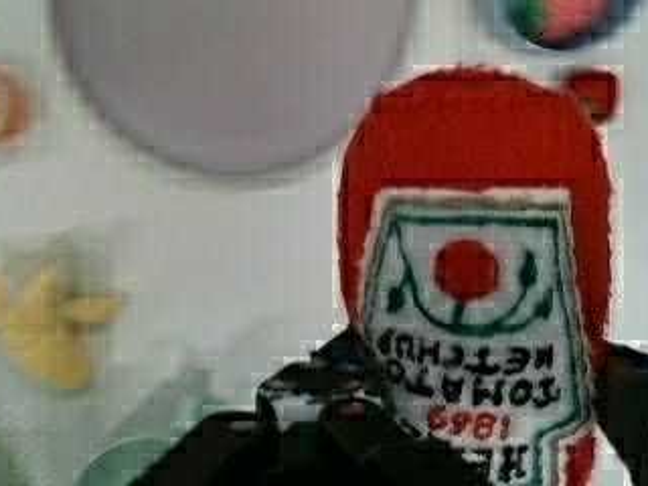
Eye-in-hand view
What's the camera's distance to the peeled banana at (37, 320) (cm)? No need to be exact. 47 centimeters
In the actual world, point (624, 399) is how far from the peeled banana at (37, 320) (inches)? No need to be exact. 17 inches
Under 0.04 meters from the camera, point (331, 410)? nope
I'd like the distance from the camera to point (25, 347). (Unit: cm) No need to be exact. 47 centimeters
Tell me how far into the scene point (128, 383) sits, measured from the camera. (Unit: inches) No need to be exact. 18 inches
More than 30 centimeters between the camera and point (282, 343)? yep
